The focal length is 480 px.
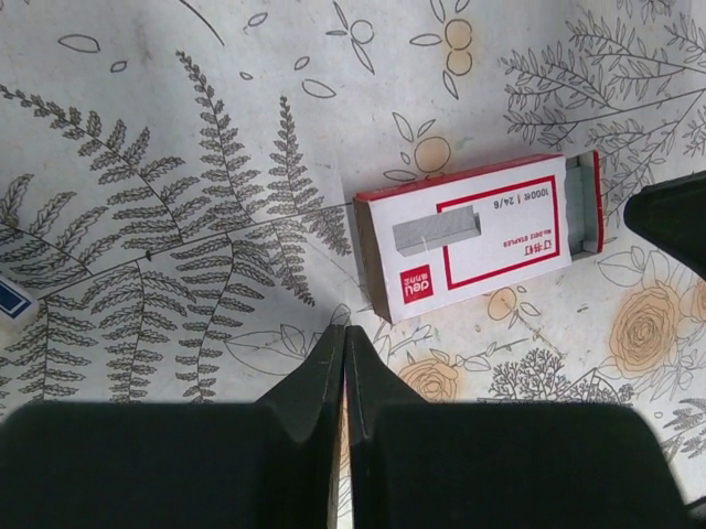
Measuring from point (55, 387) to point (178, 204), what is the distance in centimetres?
6.0

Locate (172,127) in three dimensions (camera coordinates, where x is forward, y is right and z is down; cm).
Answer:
(12.4, -4.7, -3.6)

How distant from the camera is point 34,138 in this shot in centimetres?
11.4

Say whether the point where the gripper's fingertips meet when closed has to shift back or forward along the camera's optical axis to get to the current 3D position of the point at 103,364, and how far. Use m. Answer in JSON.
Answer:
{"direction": "back", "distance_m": 0.019}

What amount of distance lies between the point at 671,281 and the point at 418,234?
0.13m

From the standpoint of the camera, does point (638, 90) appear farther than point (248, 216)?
Yes

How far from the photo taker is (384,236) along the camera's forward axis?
0.438 feet

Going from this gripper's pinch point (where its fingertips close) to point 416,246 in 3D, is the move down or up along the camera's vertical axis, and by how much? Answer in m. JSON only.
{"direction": "up", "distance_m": 0.026}

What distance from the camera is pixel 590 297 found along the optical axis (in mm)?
186

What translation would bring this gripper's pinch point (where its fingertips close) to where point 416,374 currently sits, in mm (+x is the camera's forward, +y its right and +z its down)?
(17, 24, 18)

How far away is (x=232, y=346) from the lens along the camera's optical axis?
0.14m

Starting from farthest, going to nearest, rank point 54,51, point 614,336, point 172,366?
1. point 614,336
2. point 172,366
3. point 54,51

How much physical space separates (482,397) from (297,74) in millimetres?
130

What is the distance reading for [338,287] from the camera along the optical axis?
0.15 m

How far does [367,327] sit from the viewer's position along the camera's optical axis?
156 mm

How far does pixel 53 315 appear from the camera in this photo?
0.12 m

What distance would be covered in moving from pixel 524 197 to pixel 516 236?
12 mm

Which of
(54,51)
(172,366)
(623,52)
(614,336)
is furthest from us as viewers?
(614,336)

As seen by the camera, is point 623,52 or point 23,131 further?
point 623,52

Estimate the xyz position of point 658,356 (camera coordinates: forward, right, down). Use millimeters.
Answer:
(207, 135, 41)

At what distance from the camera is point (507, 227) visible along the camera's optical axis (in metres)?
0.15

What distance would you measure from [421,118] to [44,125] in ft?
0.34

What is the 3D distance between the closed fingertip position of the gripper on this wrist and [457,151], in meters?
0.07

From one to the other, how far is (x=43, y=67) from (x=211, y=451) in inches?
4.66

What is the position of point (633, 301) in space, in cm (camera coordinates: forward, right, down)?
(19.5, 11.6, 1.5)

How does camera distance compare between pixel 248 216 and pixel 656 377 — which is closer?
pixel 248 216

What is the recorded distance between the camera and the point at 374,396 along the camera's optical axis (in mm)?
87
